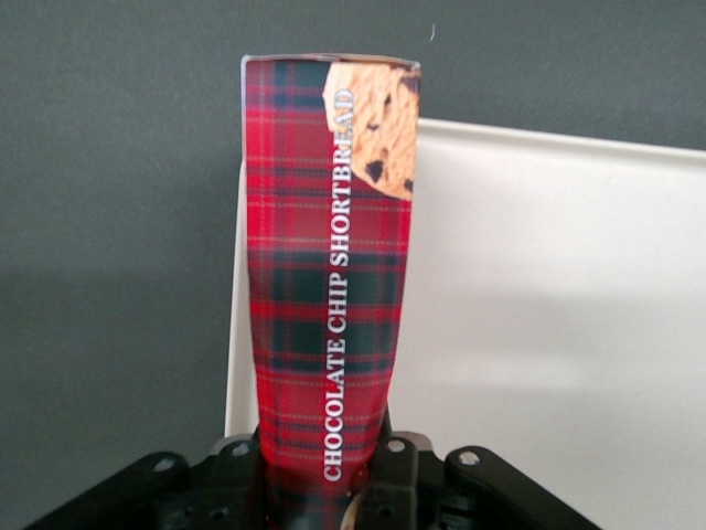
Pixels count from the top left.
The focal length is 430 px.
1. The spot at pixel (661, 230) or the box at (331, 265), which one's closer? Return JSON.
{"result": "box at (331, 265)"}
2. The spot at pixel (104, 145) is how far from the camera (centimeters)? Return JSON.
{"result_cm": 20.7}
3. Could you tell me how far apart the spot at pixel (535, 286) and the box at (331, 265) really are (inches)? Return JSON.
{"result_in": 6.6}
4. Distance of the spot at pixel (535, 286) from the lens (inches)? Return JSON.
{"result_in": 9.0}
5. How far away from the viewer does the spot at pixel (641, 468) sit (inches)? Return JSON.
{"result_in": 9.8}
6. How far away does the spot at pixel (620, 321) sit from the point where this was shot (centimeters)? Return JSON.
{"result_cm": 23.3}
